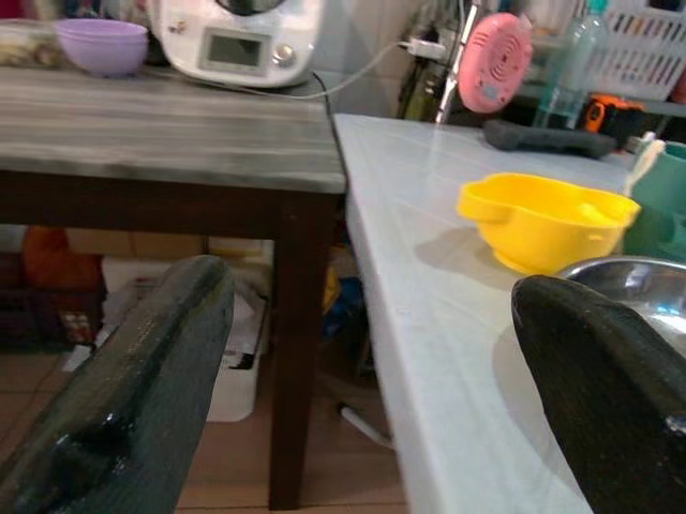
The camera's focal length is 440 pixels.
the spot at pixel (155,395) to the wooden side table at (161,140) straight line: 50.0 cm
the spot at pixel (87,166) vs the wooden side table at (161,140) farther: the wooden side table at (161,140)
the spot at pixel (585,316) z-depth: 7.7 cm
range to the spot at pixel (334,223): 51.1 cm
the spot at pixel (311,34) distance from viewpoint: 78.3 cm
